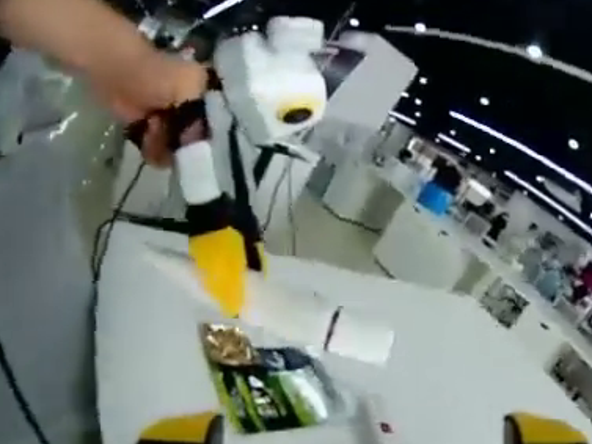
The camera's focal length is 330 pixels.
which is deeper the sachet at pixel column 267, row 385 or the bottle at pixel column 344, row 330 the sachet
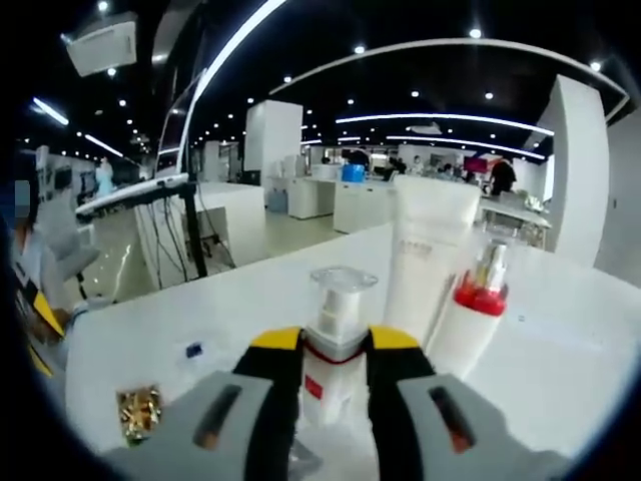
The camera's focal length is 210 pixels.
which is deeper the tall white tube at pixel column 426, row 263 or the small pump bottle at pixel column 335, row 336 the tall white tube
